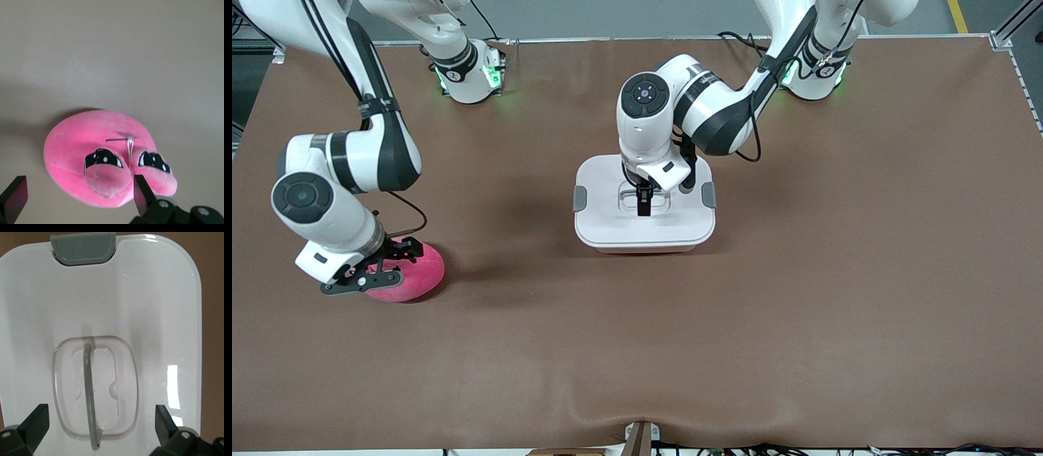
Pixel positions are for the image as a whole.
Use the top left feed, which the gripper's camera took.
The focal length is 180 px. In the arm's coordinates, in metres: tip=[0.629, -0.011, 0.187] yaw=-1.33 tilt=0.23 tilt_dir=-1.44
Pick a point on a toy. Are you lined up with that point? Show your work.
Toy: pixel (96, 154)
Where the gripper would land: (70, 149)
Offset right in the image ≈ 0.025 m
Offset up in the image ≈ 0.007 m, ignoring height (the point only appears below the landing spot because of the viewpoint)
Image right, in the arm's axes = (cos(yaw), sin(yaw)) = (cos(-1.33), sin(-1.33)) = (0.238, -0.971)
Image up, in the arm's axes = (-sin(yaw), cos(yaw)) = (0.971, 0.238)
Move = offset right · image right + offset up · image up = 0.025 · (0.238, -0.971) + 0.007 · (0.971, 0.238) = (0.013, -0.023) m
New position = tip + move = (0.629, -0.011) + (0.013, -0.023) = (0.642, -0.034) m
Distance to move = √(0.013² + (-0.023)²) = 0.026 m
Lined up (within 0.02 m)? 0.026 ≥ 0.02, so no
